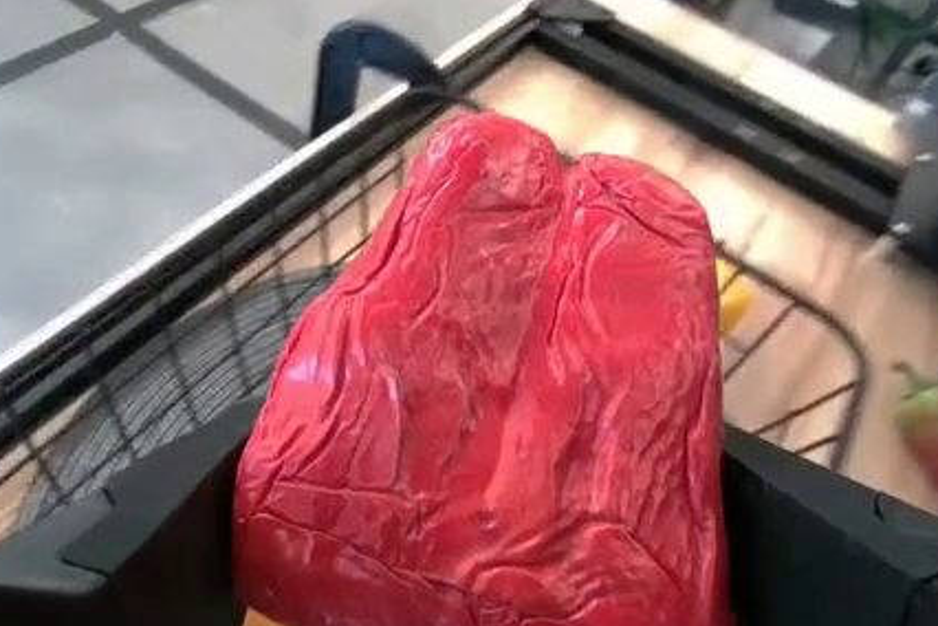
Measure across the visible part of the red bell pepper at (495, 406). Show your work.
Real size ~ 5.5 cm
Edges: (265, 406), (721, 406)
Size in the image = 721 - 265 = 456 px
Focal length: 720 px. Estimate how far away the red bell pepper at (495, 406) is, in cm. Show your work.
Depth = focal length * real size / size in the image = 720 * 5.5 / 456 = 8.7 cm
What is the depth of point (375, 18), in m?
2.131
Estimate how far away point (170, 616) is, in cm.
6.7
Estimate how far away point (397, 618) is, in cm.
7.7
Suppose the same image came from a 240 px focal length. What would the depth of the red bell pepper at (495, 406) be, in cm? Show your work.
Depth = focal length * real size / size in the image = 240 * 5.5 / 456 = 2.9 cm
